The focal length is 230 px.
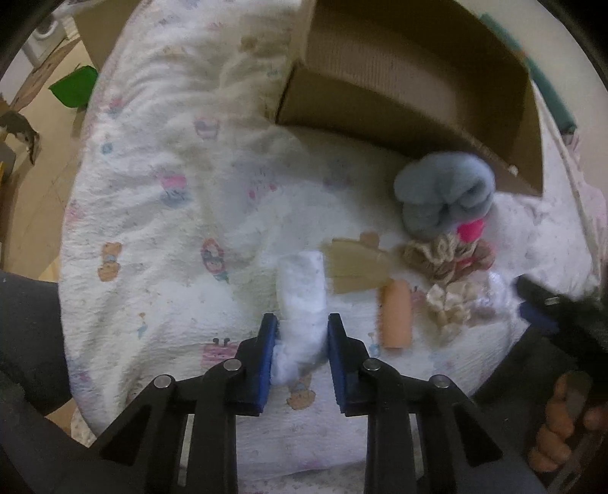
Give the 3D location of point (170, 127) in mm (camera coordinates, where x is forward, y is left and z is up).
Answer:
(135, 97, 98)

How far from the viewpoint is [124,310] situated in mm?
118

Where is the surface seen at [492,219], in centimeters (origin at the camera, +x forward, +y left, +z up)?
(20.7, -22.8, 4.7)

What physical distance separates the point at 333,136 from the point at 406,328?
0.158 metres

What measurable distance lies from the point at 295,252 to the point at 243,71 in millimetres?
182

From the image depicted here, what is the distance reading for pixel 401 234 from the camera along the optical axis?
0.592ft

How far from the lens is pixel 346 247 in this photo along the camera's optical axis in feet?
0.523

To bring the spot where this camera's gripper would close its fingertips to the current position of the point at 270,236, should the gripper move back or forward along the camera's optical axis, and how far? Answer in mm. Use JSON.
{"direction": "forward", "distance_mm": 20}

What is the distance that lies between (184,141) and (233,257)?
3.65 inches

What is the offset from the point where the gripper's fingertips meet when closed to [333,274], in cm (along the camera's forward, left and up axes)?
(2.7, -2.2, 2.4)

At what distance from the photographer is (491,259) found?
0.151 meters

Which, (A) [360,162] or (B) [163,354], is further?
(A) [360,162]

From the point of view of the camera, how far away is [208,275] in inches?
5.74

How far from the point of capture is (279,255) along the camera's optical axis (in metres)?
0.149

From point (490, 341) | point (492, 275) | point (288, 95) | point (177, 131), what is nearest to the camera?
point (288, 95)

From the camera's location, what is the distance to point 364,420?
0.431 feet

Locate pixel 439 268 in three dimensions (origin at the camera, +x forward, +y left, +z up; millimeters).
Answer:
(167, -112, -8)

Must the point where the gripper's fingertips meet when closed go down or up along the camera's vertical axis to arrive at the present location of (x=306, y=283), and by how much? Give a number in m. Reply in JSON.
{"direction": "up", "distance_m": 0.023}

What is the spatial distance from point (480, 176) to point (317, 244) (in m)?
0.125

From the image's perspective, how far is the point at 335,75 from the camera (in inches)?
3.41

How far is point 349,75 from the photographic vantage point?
174 mm

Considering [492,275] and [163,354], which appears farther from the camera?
[492,275]

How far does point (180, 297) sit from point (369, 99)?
164 mm

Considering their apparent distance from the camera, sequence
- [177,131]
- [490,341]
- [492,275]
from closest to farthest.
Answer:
[177,131], [490,341], [492,275]

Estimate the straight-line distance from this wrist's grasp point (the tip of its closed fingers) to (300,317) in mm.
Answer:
26

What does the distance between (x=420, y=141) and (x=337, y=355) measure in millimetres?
158

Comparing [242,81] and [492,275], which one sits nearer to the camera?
[242,81]
